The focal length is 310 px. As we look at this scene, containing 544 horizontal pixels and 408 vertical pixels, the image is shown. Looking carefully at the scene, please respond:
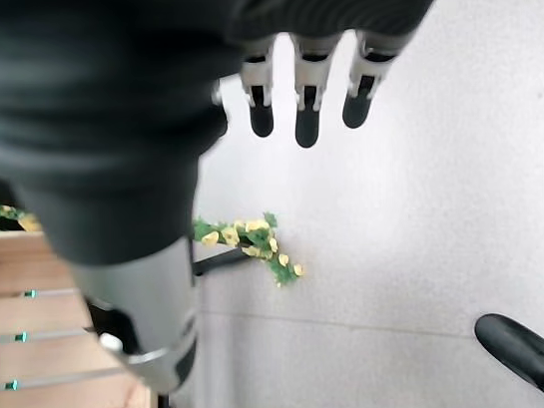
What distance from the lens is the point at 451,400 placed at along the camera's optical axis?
507 mm

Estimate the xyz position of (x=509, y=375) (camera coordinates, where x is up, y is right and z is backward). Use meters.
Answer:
(-0.258, 0.357, -0.477)

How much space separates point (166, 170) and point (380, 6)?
64mm

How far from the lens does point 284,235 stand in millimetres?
791

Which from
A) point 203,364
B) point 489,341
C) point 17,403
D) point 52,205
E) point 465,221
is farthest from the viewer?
point 203,364

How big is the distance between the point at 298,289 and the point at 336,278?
0.320 feet

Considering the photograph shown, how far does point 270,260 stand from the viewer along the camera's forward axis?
74.8 centimetres

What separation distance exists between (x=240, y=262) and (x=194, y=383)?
1.098 feet

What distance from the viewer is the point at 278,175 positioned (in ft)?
2.85

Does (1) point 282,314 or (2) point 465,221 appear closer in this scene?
(2) point 465,221

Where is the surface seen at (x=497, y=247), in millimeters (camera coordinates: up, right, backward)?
(-73, 374, -532)

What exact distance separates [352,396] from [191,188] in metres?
0.66

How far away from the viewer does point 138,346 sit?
0.272ft

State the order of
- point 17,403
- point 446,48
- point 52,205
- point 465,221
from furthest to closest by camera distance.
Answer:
point 446,48 → point 465,221 → point 17,403 → point 52,205

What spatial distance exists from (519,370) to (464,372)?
78 millimetres

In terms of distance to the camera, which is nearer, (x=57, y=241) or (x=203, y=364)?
(x=57, y=241)

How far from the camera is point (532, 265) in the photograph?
501 mm

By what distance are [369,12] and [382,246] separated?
60.8cm

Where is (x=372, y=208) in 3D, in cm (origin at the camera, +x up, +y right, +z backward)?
(-1.1, 21.4, -67.4)

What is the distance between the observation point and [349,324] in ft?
2.07

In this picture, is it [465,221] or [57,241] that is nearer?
[57,241]

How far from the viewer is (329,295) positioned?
67.2 centimetres

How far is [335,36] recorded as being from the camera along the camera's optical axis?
0.11m
